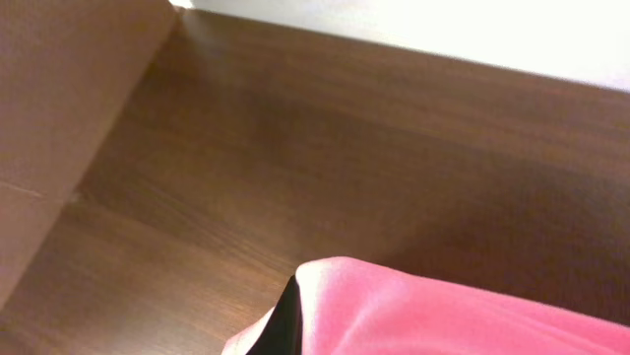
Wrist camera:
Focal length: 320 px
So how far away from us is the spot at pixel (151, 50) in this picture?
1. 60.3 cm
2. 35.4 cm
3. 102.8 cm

1.

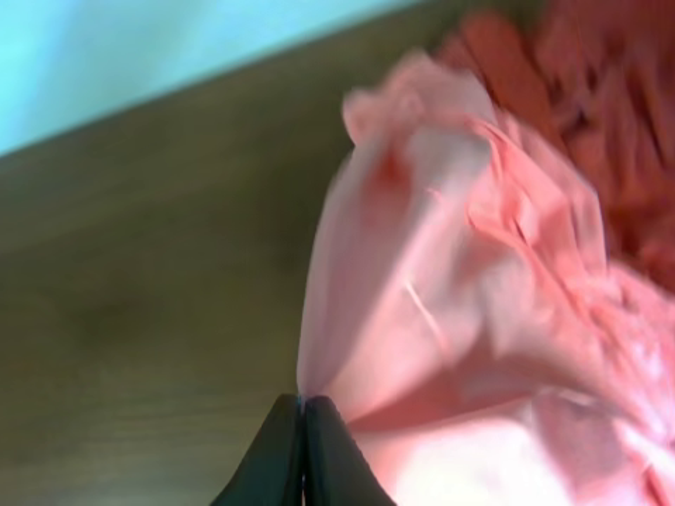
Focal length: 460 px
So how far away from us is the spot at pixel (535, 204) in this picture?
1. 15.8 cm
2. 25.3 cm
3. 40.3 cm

3.

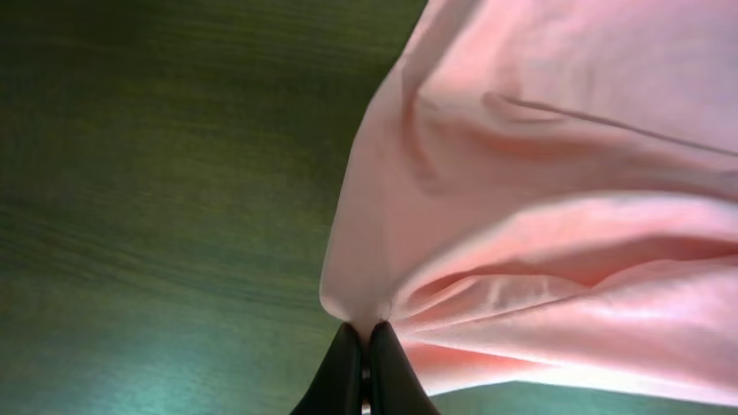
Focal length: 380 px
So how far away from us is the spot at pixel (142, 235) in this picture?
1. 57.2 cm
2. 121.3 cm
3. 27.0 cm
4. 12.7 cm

3.

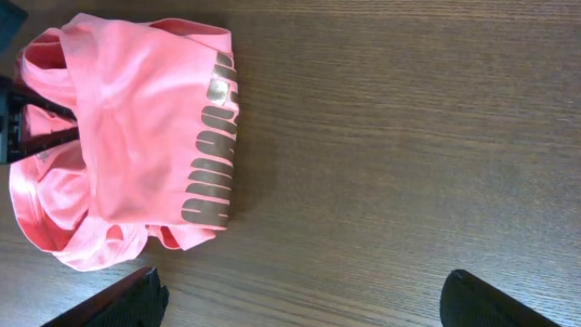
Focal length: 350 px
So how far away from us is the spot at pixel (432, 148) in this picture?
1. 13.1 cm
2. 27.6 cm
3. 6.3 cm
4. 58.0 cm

2.

